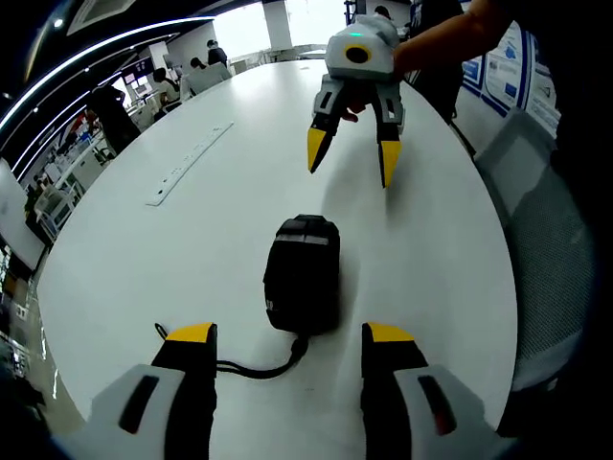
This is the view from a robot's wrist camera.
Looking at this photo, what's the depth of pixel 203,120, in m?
0.516 m.
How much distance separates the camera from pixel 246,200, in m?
0.263 m.
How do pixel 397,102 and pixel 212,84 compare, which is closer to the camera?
Pixel 397,102.
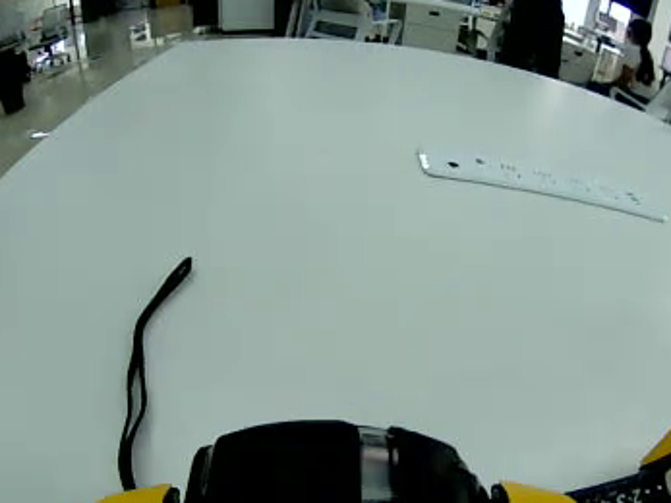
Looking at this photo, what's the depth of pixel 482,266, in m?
0.255 m.
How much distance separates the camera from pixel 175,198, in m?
0.292 m.
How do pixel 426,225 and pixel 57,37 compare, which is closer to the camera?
Pixel 426,225.
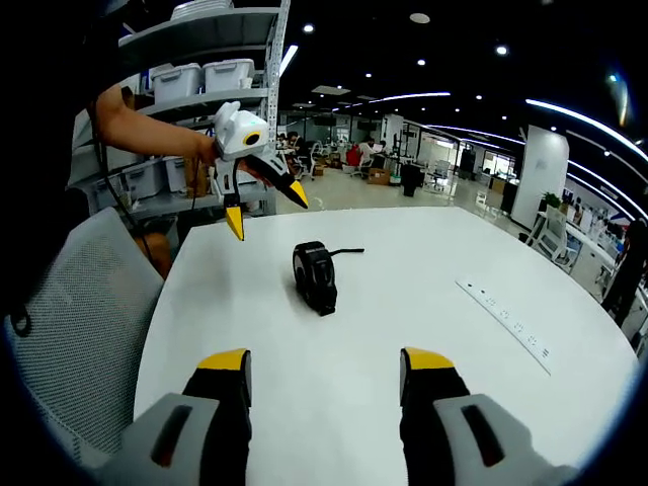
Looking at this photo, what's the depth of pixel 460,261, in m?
0.461 m.
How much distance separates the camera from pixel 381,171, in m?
4.524 m.
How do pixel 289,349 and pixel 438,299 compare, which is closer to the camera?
Pixel 289,349.
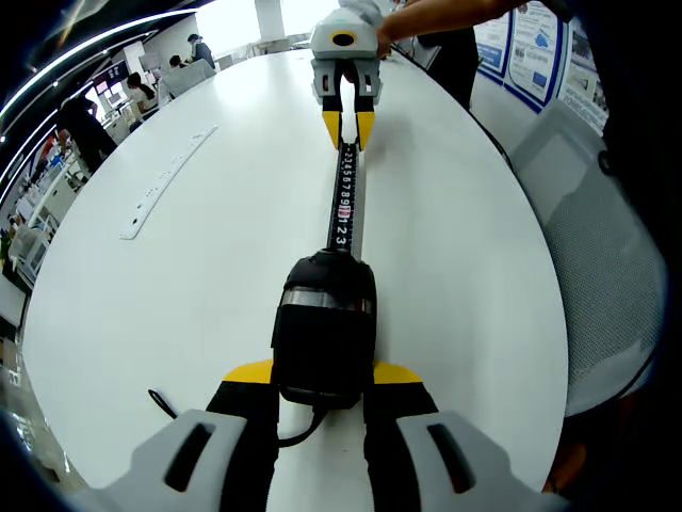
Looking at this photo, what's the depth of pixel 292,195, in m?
0.240 m.
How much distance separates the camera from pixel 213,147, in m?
0.320 m.
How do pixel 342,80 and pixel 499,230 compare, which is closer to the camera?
Pixel 499,230.
